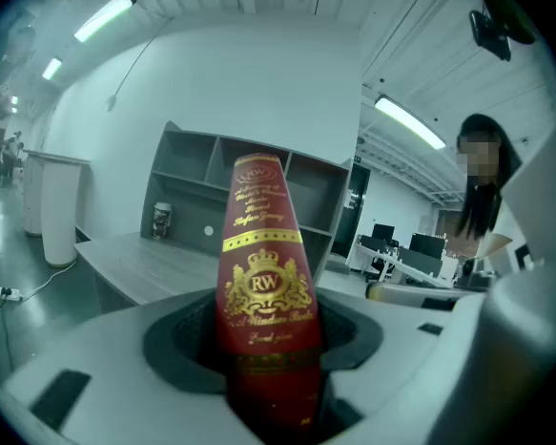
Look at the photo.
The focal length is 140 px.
By what amount is the surface at (x=295, y=181) deeper than the book at (x=263, y=259), in mm?
570mm
By what amount is the surface at (x=398, y=180) deeper than the surface at (x=236, y=272), in mm?
3515mm
By what amount is the surface at (x=288, y=124) deeper than the surface at (x=220, y=335), in mm?
572mm
By what amount is the grey shelf at (x=187, y=169) deeper than the surface at (x=264, y=251), in mm?
541mm
How much distance lies between the grey shelf at (x=187, y=169) and the book at (x=263, y=259), point to point, in mm?
771mm
How far from the surface at (x=236, y=272) is the surface at (x=398, y=180), in mm?
5241mm
Depth of the surface at (x=331, y=200) from the viewer, in mm?
664mm
